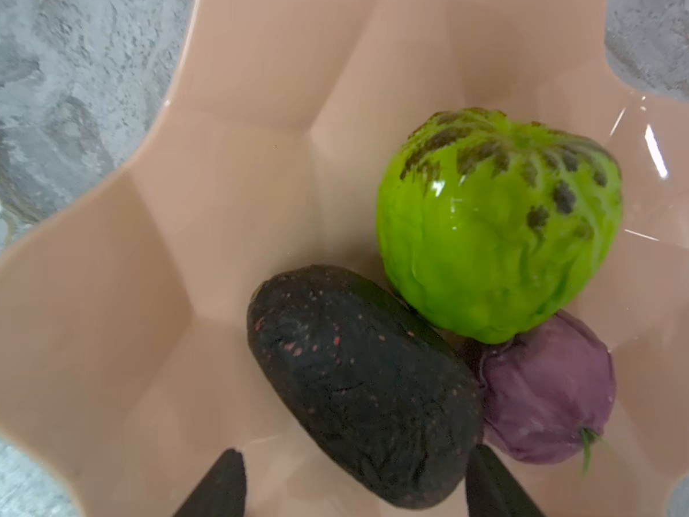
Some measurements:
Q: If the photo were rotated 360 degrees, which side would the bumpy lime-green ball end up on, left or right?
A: right
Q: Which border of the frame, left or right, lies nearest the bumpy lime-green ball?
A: right
